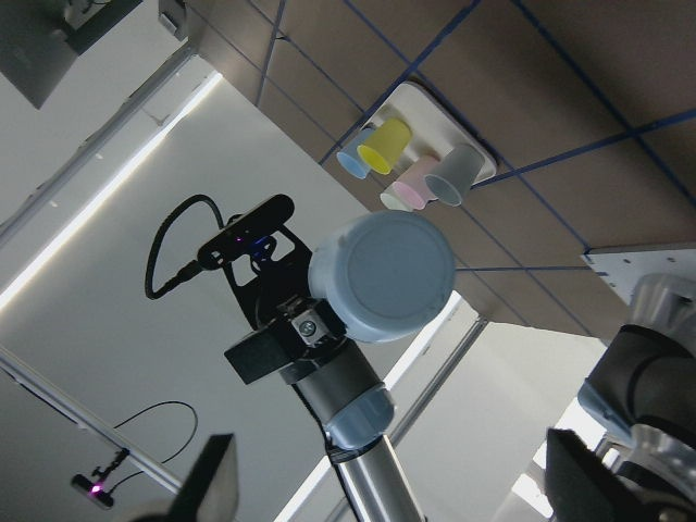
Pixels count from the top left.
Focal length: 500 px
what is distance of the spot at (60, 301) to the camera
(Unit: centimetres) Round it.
That's 221 cm.
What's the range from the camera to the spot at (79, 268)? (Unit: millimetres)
It's about 2230 mm away.
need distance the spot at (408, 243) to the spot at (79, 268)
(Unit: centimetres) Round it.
That's roughly 228 cm.
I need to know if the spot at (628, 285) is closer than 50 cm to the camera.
no
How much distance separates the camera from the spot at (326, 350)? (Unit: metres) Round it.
That's 0.39 m.
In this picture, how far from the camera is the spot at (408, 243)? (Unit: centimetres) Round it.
About 33 cm.
